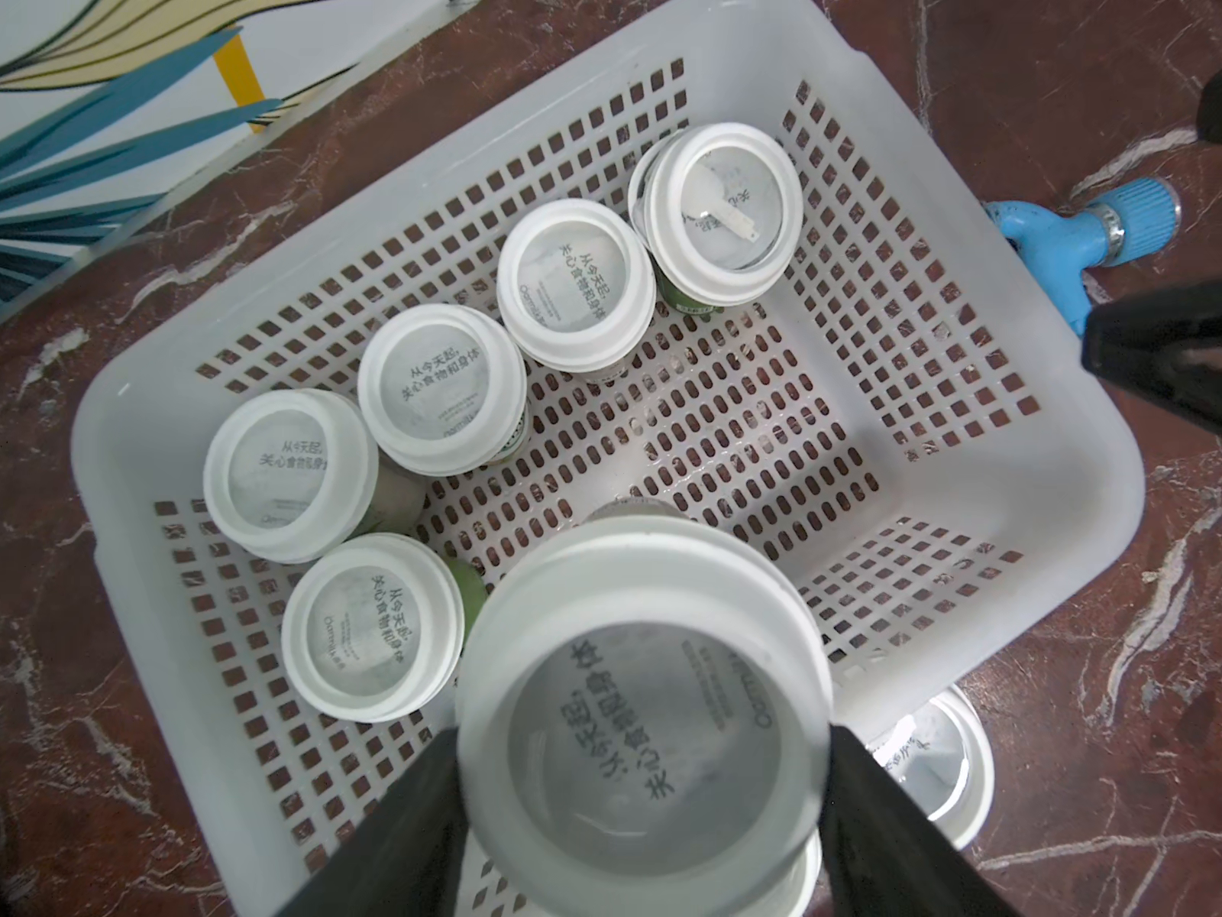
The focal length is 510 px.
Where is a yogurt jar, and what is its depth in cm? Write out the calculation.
Location: (302, 488)
Opposite edges: (280, 390), (332, 547)
Apparent span = √((332 - 280)² + (547 - 390)²) = 165 px
Physical span ≈ 6.7 cm
Distance from the camera = focal length · physical span / apparent span = 510 · 6.7 / 165 = 20.7 cm
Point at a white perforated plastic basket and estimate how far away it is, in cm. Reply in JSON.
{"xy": [878, 422], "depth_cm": 28.1}
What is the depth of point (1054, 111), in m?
0.315
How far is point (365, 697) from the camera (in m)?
0.206
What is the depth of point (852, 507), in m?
0.284
